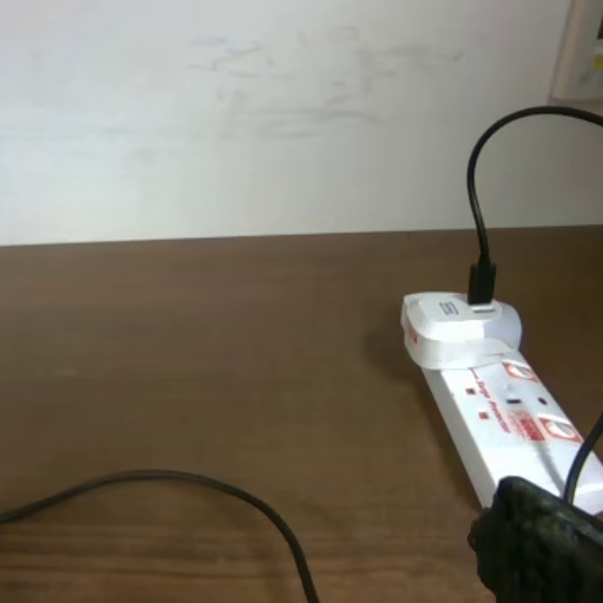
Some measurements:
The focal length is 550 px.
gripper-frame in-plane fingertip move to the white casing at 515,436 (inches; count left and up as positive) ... (-6, -5)
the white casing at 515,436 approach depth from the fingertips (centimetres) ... 17
